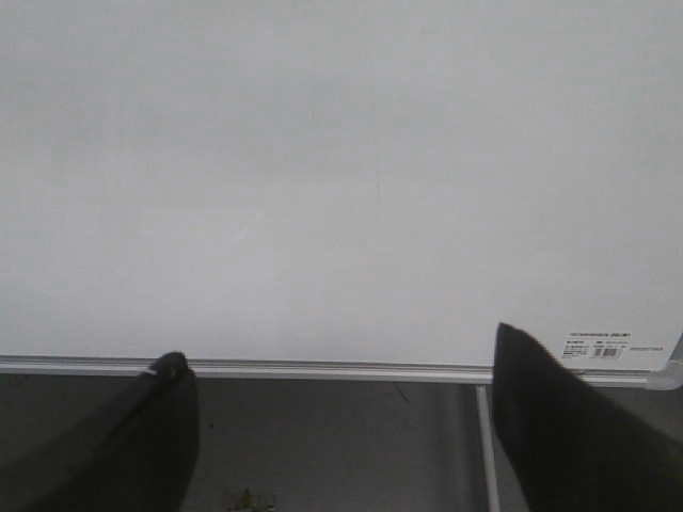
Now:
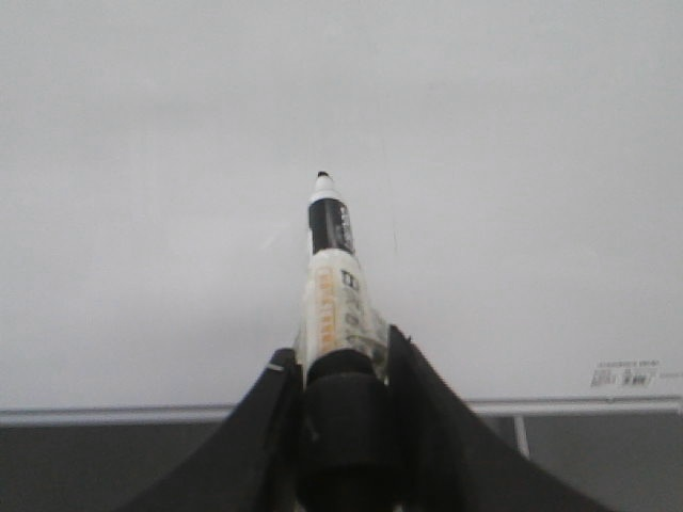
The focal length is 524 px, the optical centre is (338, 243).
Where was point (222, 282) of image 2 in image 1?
[197, 225]
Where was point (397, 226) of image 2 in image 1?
[381, 174]
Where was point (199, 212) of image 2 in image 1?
[177, 145]
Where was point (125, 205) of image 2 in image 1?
[100, 132]
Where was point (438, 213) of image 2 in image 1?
[423, 162]
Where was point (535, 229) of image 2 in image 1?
[518, 185]
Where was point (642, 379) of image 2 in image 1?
[613, 351]
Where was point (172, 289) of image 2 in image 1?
[144, 230]
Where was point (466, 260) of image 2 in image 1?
[448, 215]
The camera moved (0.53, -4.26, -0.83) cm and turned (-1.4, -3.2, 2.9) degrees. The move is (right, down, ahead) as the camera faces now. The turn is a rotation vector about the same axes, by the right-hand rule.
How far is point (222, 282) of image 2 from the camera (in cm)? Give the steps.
Same point in image 1: (197, 225)
Lens distortion: small
With the camera's turn undone = (197, 225) rotated by (1.4, 3.2, -2.9) degrees = (227, 219)
Disparity in y = 219 - 282 = -63 px
Pixels from centre = 219 - 243 = -24 px
Depth = (focal length * move down - pixels from centre * move ahead) / disparity = (524 * (-4.26) - (-24) * (-0.83)) / (-63) = (-2232.24 - 19.92) / (-63) = -2252.16 / (-63) = 35.7 cm
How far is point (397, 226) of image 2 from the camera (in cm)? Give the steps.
Same point in image 1: (381, 174)
Lens distortion: small
With the camera's turn undone = (381, 174) rotated by (1.4, 3.2, -2.9) degrees = (407, 158)
Disparity in y = 158 - 226 = -68 px
Pixels from centre = 158 - 243 = -85 px
Depth = (focal length * move down - pixels from centre * move ahead) / disparity = (524 * (-4.26) - (-85) * (-0.83)) / (-68) = (-2232.24 - 70.55) / (-68) = -2302.79 / (-68) = 33.9 cm
